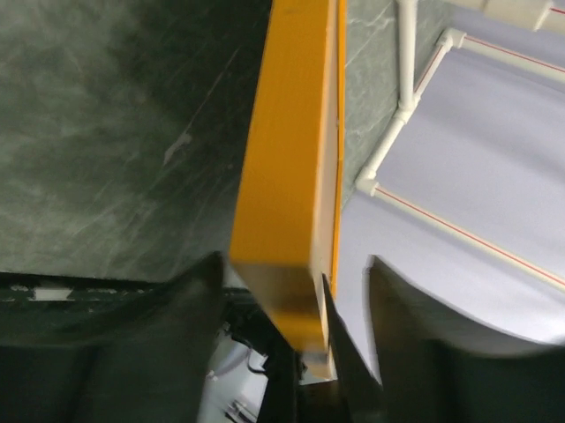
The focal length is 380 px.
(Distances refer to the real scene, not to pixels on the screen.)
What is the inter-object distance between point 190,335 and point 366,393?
0.136 m

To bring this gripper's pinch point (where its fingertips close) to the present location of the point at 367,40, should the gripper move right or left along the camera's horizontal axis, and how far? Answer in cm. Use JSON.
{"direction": "right", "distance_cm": 11.1}

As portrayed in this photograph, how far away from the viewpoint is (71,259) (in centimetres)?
27.7

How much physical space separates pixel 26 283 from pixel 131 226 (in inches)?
3.15

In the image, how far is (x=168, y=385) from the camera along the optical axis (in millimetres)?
89

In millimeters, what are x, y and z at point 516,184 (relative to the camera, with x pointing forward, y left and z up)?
(810, -524, 60)

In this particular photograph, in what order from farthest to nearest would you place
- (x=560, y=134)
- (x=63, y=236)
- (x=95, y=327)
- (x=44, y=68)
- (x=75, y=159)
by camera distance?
1. (x=560, y=134)
2. (x=63, y=236)
3. (x=75, y=159)
4. (x=44, y=68)
5. (x=95, y=327)

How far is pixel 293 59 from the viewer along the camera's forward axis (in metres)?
0.101

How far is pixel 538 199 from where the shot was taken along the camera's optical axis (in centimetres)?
79.1

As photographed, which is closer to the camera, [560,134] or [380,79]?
[380,79]

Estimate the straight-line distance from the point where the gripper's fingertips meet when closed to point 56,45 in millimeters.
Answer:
164

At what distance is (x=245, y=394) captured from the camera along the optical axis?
898mm

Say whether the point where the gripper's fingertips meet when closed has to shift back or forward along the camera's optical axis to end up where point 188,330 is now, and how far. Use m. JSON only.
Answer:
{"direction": "back", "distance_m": 0.047}

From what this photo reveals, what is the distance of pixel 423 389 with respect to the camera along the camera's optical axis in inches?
2.64

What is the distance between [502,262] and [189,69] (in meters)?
0.778

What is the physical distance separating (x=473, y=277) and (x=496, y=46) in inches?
19.51

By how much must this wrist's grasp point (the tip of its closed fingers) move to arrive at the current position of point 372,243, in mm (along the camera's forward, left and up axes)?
(733, -206, -57)

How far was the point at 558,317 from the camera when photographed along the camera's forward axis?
2.419ft

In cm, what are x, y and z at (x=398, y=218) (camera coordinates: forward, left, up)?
(87.7, -27.3, -1.6)

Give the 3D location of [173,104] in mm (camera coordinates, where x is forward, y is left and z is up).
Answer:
(283, 78, 78)

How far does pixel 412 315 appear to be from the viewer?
83mm

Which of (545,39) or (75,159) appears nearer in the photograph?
(75,159)

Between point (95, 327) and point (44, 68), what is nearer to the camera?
point (95, 327)

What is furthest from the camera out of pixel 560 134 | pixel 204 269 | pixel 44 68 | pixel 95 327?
pixel 560 134

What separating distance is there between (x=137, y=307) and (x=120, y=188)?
20.9 cm

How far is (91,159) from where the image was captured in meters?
0.249

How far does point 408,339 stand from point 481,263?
2.750ft
